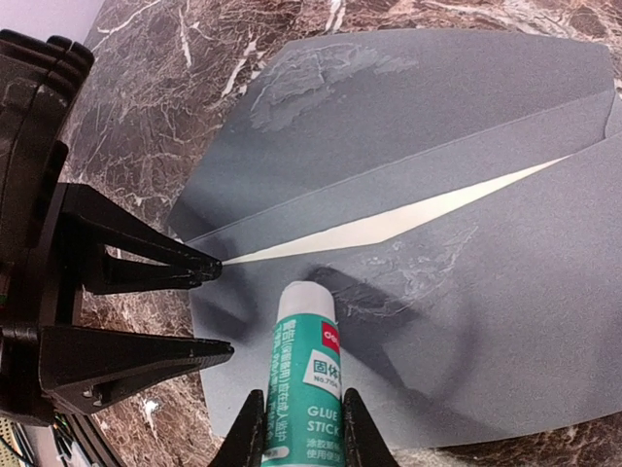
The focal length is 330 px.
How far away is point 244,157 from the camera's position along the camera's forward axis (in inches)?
6.32

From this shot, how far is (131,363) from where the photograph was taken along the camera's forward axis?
0.097 meters

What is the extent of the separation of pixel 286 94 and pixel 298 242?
72 millimetres

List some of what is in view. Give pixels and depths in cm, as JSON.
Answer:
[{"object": "flat slate-grey paper envelope", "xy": [486, 321], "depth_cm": 10.0}, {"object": "green label", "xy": [306, 355], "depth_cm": 9.5}, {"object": "cream paper letter", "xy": [389, 227], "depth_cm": 12.2}]

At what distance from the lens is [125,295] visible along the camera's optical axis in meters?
0.213

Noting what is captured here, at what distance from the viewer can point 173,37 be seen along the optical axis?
8.87 inches

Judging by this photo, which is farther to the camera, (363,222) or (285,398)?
(363,222)

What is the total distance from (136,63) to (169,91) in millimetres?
90

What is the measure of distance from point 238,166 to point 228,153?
1.1cm

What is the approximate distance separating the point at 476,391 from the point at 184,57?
26.2cm

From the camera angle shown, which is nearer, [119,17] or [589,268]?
[589,268]

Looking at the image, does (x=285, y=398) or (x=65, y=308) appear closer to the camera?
(x=285, y=398)

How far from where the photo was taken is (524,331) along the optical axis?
0.092 metres

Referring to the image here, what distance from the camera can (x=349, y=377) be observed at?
4.88 inches

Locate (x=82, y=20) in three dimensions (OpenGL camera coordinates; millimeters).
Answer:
(-356, 345, -381)

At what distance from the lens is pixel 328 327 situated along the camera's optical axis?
0.353ft

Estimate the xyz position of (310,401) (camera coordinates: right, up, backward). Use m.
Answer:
(0.002, -0.045, -0.082)

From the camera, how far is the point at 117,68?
0.280 metres
